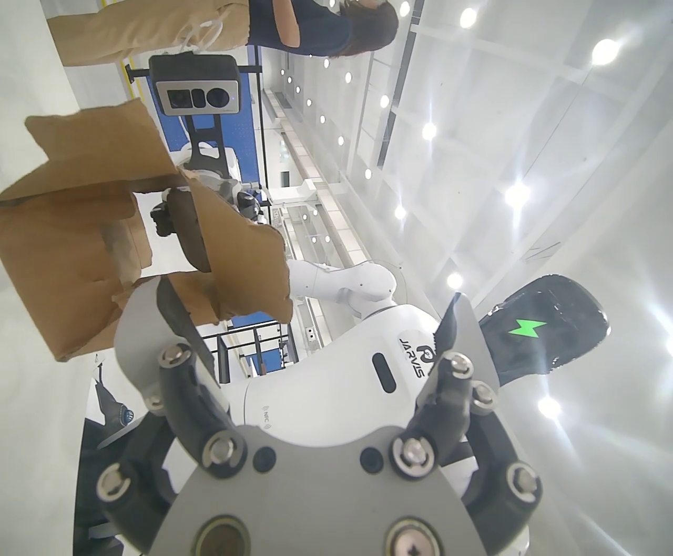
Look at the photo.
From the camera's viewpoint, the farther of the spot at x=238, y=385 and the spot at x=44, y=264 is the spot at x=238, y=385.
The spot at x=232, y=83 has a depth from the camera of 0.19 metres.
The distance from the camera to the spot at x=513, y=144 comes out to 3.26 metres.
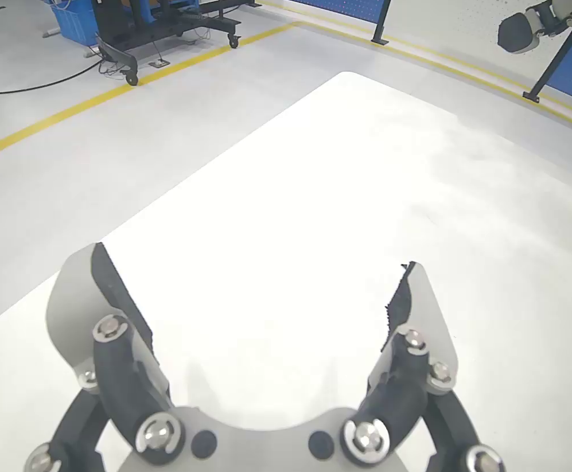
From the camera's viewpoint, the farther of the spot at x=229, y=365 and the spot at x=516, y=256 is the spot at x=516, y=256.
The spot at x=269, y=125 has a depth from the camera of 0.46 metres.
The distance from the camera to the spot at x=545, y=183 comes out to 0.49 metres.
